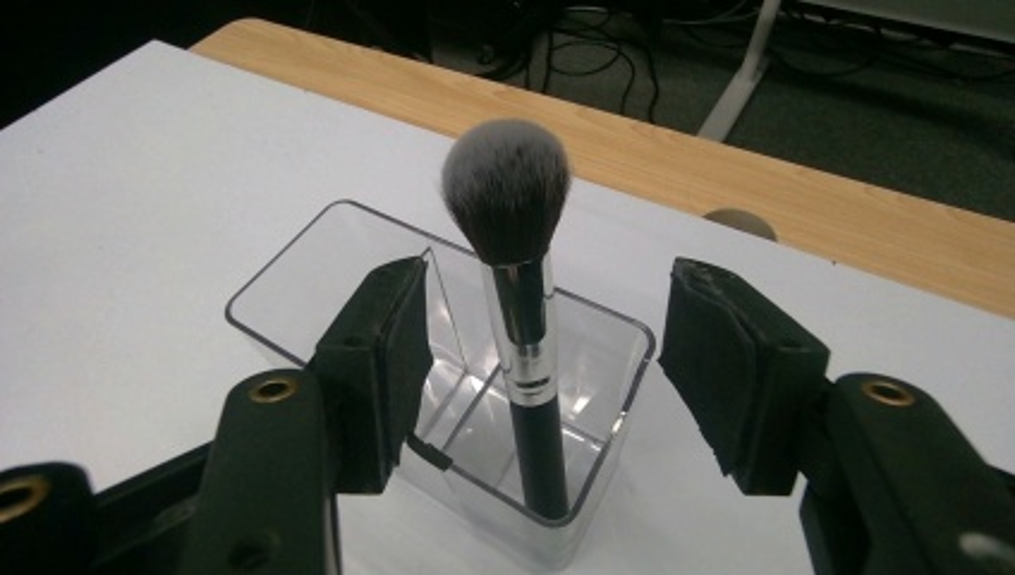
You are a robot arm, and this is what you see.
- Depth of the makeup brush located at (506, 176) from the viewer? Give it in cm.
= 12.8
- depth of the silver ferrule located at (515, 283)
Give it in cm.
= 14.5
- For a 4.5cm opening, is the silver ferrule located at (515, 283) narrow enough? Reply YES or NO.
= YES
